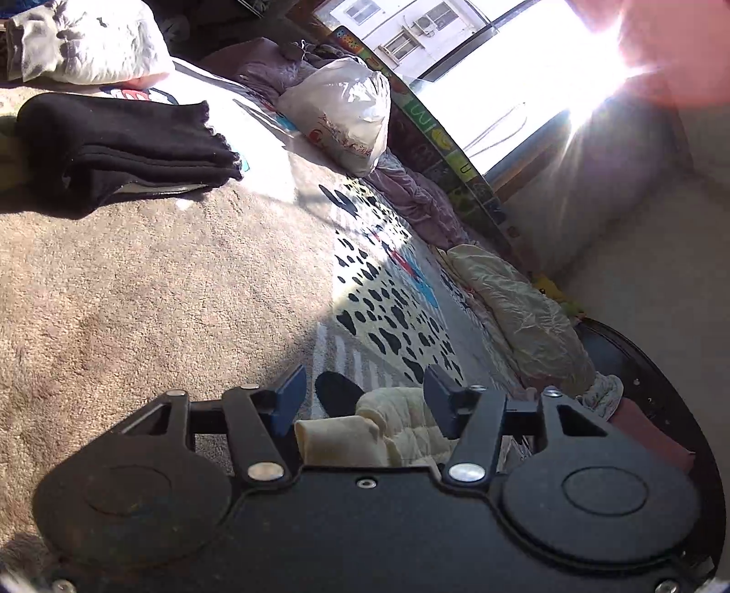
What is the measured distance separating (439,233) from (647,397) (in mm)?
1247

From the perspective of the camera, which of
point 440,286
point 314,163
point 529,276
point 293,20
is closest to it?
point 314,163

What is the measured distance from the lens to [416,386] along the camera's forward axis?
39.5 cm

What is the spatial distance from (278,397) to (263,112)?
831mm

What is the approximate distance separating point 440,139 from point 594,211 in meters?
1.181

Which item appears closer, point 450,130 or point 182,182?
point 182,182

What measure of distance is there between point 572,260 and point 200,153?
2.338 m

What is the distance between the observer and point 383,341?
40.4 cm

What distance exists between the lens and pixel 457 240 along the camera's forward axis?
143.1 cm

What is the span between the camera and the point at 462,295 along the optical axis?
1.189 metres

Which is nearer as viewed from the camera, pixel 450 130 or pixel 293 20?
pixel 293 20

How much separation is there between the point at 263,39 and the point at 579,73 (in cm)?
177.4

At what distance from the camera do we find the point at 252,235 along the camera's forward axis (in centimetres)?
32.4

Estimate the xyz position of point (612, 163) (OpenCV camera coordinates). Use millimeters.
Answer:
(1578, -839, 1645)

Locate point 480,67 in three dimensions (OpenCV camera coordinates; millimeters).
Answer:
(606, -1208, 1448)

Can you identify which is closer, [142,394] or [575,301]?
[142,394]

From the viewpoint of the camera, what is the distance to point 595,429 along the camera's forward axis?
6.8 centimetres

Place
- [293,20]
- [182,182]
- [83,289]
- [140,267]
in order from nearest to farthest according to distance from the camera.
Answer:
[83,289], [140,267], [182,182], [293,20]

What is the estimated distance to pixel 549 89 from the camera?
150.0 cm

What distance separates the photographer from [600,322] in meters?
1.575

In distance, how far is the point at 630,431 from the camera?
37.79 inches

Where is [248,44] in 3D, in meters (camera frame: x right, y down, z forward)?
(-0.435, -0.920, 0.950)

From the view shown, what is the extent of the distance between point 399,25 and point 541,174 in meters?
1.139
